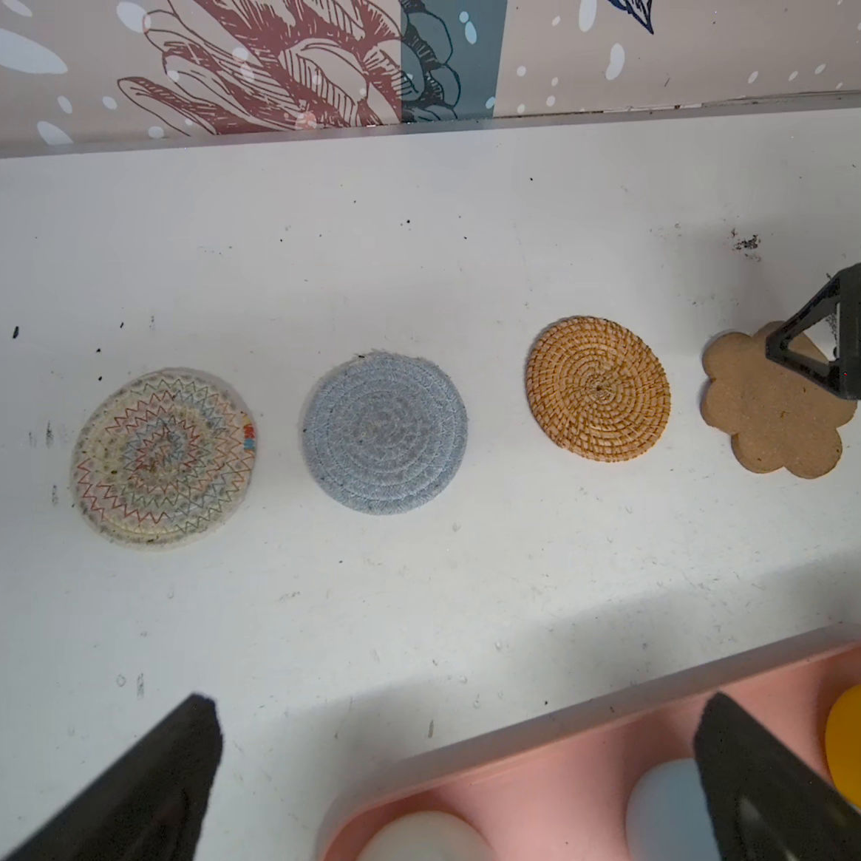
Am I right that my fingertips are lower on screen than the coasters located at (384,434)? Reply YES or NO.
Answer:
YES.
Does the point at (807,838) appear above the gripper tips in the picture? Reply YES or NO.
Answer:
NO.
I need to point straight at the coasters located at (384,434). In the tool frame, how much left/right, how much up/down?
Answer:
The in-plane displacement from the gripper axis to the coasters located at (384,434) amounts to 4.5 cm to the left and 5.9 cm down.
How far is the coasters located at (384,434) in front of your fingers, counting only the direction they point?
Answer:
Measured along the approach axis, the fingertips are short of the coasters located at (384,434) by 22.9 cm.
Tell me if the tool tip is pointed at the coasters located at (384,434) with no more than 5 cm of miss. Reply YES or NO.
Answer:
NO
